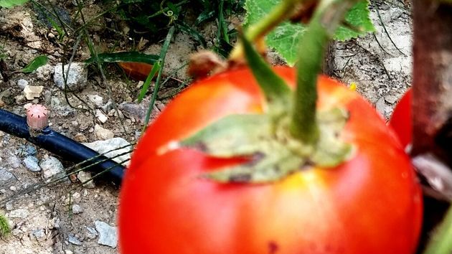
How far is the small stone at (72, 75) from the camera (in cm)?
66.2
